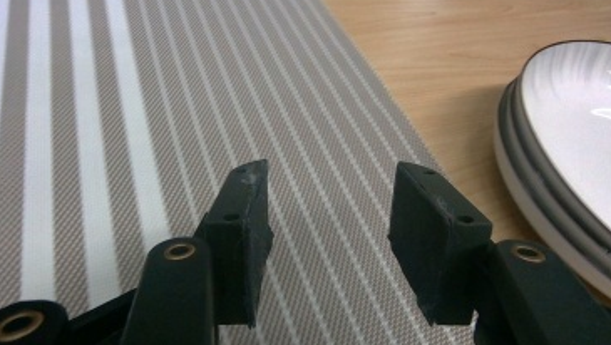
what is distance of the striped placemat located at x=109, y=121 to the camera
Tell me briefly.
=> 19.0 cm, roughly.
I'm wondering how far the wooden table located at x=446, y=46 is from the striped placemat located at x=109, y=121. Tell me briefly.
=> Somewhere around 25.4 cm.
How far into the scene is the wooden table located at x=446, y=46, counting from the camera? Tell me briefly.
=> The wooden table located at x=446, y=46 sits about 29.8 cm away.
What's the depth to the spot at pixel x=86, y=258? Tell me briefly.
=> Its depth is about 14.6 cm.
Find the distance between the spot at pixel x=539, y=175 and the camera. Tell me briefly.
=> About 16.3 cm.
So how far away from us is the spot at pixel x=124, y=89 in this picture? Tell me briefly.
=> Somewhere near 20.6 cm.
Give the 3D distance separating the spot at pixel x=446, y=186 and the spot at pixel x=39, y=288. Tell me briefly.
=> approx 15.0 cm
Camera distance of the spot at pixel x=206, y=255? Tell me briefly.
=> 6.8 cm.
